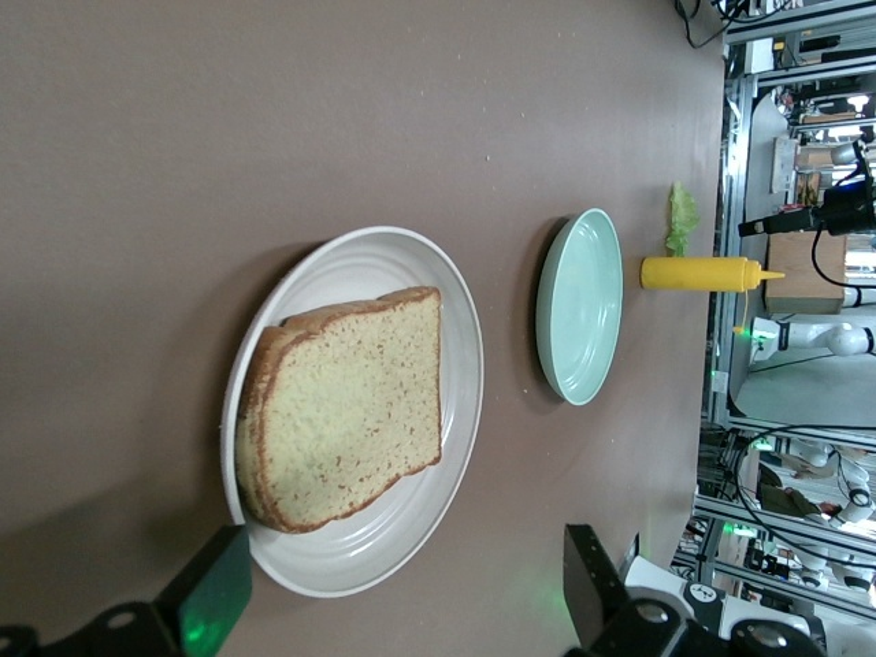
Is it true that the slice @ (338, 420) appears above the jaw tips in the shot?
Yes.
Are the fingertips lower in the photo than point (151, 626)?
No.
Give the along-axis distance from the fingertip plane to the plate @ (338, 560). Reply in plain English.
Ignoring sideways offset, the plate @ (338, 560) is ahead of the fingertips along the tool axis by 5.0 in.
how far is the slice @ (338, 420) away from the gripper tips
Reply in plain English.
Straight-line range from the fingertips to the slice @ (338, 420): 4.4 in.
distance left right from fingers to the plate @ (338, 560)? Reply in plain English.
With respect to the gripper tips, the lateral displacement of the plate @ (338, 560) is 1.9 in left.
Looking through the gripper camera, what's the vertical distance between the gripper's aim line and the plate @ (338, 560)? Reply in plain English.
For the arm to point straight at the plate @ (338, 560), its up/down shift in the gripper's own frame is 3.0 in down.
